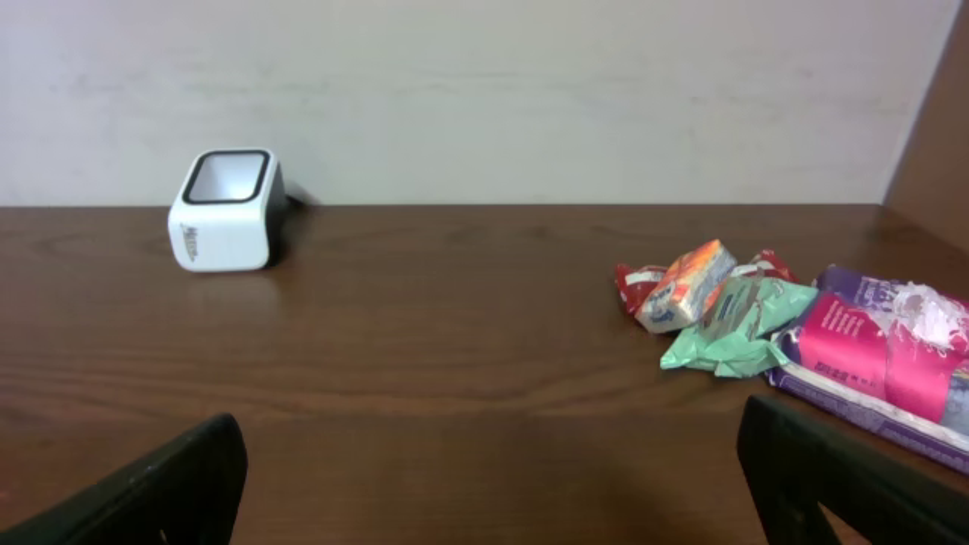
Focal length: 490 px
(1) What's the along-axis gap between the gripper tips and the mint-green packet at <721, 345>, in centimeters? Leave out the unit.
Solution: 21.4
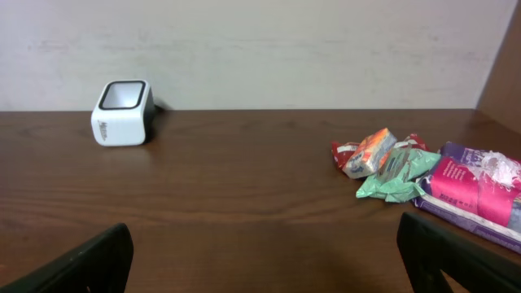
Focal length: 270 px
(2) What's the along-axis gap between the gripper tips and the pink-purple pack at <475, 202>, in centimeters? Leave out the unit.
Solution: 16.7
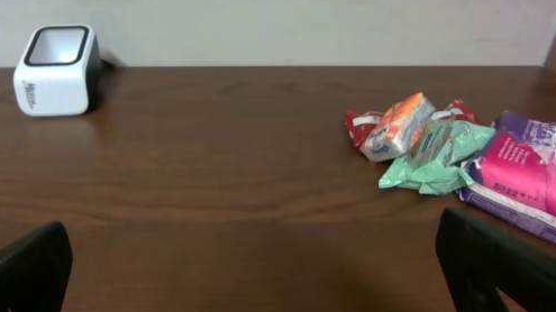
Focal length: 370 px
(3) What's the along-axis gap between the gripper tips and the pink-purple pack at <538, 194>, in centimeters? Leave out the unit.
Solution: 16.8
